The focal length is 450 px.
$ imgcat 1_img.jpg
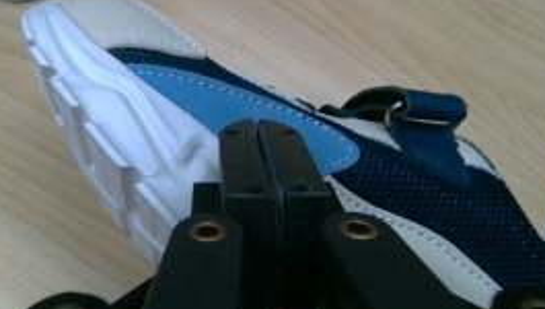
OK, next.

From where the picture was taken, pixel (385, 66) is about 242 millimeters away.
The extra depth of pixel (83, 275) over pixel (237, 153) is 86 millimeters.
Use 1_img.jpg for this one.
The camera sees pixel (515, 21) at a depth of 271 millimeters.
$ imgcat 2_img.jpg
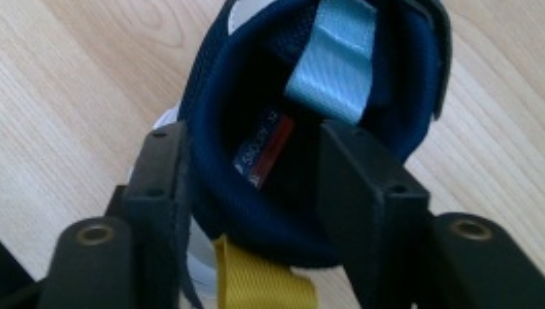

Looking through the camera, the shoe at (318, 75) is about 125 millimeters away.
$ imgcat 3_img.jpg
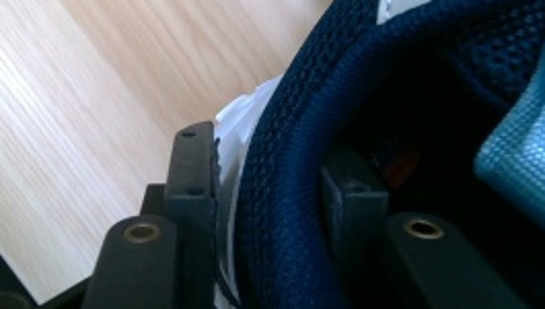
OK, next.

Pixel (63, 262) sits 175 millimeters from the camera.
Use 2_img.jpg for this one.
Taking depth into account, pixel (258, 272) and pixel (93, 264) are 58 millimeters apart.
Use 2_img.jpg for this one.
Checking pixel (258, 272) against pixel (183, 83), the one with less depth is pixel (258, 272).
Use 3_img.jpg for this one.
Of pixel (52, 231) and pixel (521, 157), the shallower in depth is pixel (521, 157).
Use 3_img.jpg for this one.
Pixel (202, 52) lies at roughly 184 millimeters from the camera.
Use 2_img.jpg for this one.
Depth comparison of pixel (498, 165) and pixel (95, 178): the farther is pixel (498, 165).
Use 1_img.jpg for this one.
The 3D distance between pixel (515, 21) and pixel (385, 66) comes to 90 millimeters.
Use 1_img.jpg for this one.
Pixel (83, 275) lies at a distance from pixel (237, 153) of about 122 millimeters.
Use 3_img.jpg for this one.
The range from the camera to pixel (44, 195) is 174 millimeters.
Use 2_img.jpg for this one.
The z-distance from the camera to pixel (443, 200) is 240 millimeters.
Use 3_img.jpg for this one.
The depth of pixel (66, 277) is 175 millimeters.
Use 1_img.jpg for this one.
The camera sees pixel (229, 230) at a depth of 71 millimeters.
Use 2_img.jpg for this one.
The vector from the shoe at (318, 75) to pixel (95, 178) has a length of 121 millimeters.
